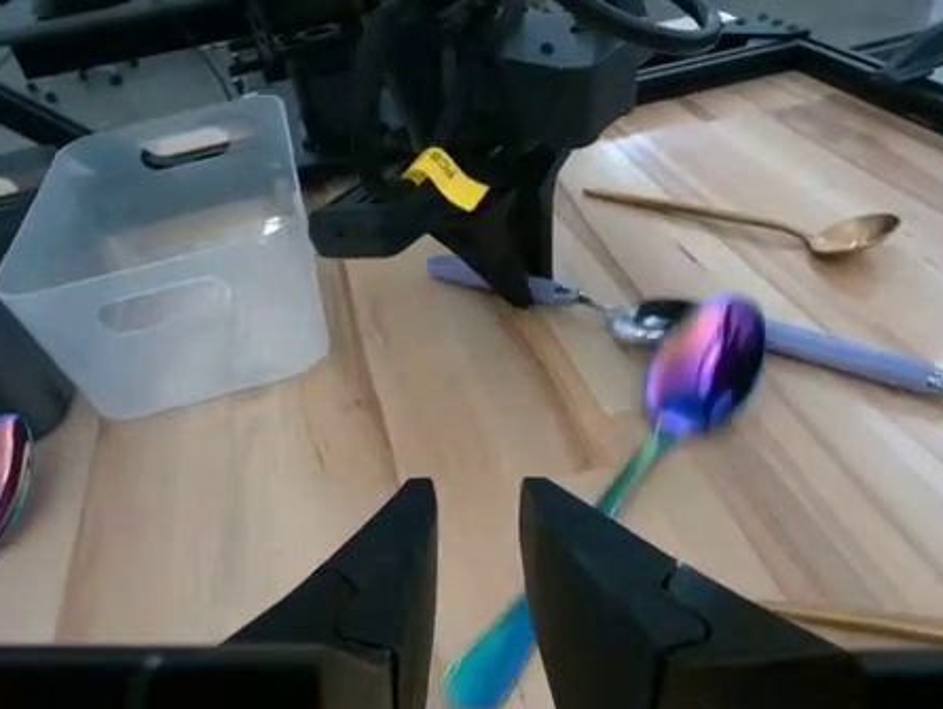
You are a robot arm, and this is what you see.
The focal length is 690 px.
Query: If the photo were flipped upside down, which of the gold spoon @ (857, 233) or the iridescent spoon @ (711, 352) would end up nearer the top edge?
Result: the iridescent spoon
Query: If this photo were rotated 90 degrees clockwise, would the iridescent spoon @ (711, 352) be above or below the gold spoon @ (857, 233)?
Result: above
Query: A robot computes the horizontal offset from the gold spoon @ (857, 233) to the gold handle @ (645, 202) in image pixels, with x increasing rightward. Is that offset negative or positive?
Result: negative
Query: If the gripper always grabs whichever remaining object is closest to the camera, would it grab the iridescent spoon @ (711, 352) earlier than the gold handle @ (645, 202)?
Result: yes
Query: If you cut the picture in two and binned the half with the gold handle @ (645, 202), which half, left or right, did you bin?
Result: right
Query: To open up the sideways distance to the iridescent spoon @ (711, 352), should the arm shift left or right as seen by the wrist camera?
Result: left
